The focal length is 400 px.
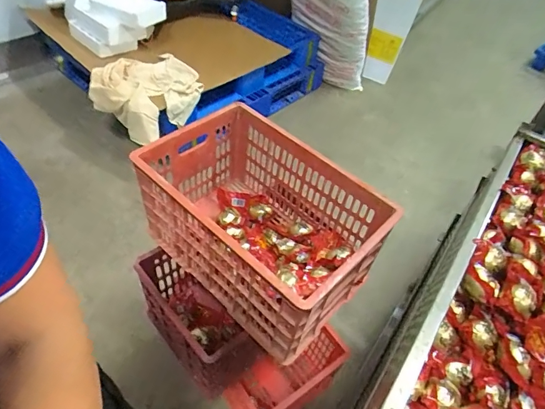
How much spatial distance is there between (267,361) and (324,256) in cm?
54.6

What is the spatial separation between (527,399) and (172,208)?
651 millimetres

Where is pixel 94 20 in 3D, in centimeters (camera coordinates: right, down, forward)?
(-76.4, -78.8, 169.4)

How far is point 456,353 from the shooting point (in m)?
0.595

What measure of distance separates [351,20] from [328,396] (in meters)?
1.892

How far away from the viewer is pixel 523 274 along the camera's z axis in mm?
592

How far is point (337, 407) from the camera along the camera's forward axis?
3.590 ft

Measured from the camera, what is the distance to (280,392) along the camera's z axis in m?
1.157

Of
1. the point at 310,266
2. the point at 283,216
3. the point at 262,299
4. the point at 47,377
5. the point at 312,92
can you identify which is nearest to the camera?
the point at 47,377

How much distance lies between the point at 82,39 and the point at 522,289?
1926 millimetres

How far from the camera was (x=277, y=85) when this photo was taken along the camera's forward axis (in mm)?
2080

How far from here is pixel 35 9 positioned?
6.005 feet

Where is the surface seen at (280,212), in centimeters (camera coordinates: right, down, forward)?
(2.0, 2.2, 101.7)

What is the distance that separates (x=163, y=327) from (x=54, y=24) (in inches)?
63.54

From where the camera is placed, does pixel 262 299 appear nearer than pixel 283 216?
Yes

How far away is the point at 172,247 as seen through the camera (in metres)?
0.892

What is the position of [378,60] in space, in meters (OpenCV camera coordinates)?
(0.638, -0.868, 2.384)

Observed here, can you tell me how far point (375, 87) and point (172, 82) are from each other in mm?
1515

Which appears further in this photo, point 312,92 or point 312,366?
point 312,92

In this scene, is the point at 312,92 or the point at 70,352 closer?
the point at 70,352

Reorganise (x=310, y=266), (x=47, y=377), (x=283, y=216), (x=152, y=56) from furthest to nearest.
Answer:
(x=152, y=56)
(x=283, y=216)
(x=310, y=266)
(x=47, y=377)

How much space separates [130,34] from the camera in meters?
1.643

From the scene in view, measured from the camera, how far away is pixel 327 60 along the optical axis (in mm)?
2377
